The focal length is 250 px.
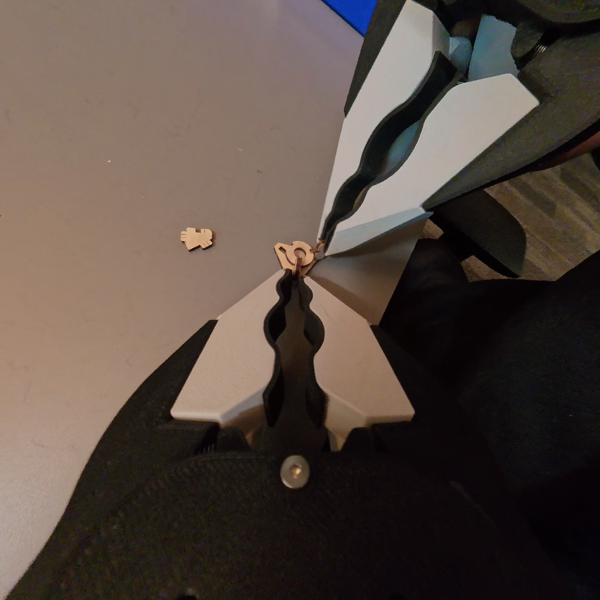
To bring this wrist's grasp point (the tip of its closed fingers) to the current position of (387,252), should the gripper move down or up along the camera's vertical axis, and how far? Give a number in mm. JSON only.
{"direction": "up", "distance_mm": 22}

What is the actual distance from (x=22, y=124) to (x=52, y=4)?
0.337ft

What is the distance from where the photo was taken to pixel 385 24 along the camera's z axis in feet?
0.319

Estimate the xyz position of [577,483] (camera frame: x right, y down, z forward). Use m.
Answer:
(0.115, 0.076, 0.105)

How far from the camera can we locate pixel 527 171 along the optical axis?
8.2cm

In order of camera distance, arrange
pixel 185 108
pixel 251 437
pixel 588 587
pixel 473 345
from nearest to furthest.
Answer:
pixel 251 437
pixel 588 587
pixel 473 345
pixel 185 108

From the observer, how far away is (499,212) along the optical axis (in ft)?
1.140

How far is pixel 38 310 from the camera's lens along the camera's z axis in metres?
0.114

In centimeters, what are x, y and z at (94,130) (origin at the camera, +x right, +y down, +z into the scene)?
(-12.1, -10.0, 14.8)

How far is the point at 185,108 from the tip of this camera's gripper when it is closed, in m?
0.142

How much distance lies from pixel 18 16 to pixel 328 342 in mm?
270

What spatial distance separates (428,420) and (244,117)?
22.0cm

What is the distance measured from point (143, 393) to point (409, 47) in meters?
0.147

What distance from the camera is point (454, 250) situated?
0.359 metres

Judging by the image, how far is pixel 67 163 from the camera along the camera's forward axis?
137 millimetres

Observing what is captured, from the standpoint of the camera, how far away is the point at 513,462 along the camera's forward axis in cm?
11.6

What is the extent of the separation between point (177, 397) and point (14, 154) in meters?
0.165

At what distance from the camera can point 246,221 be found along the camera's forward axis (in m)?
0.162

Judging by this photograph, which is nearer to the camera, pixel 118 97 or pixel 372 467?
pixel 372 467

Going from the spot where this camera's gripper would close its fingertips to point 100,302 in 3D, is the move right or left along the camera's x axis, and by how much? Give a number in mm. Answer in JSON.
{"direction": "left", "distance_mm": 97}

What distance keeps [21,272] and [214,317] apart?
0.287 ft

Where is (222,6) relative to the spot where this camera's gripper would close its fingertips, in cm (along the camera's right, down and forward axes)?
(-6.7, -23.8, 6.4)

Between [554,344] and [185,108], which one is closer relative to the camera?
[554,344]

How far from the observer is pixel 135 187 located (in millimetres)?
145

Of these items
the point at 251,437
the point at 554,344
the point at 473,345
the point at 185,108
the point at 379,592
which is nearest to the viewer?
the point at 379,592

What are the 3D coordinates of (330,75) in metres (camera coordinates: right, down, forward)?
(0.029, -0.211, 0.236)

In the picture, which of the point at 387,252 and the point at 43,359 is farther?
the point at 387,252
